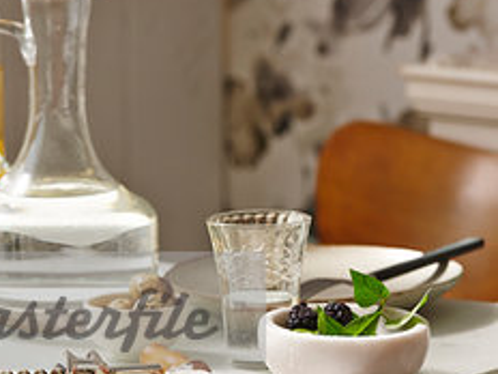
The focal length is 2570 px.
Which is further off, the plate at (333, 269) or the white ceramic bowl?
Answer: the plate
Checking: how far is the metal spoon from my camera right now (m)?
Answer: 1.94 meters
depth of the glass water carafe
I need it in m.
Answer: 1.96 meters
Quick check: how far is the white ceramic bowl at (342, 355) from the glass water carafe at (54, 160) (m)?
Answer: 0.34 meters
Estimate the distance that separates the metal spoon at (396, 267) and the plate at (333, 269). I need it in m.
Answer: 0.12 meters
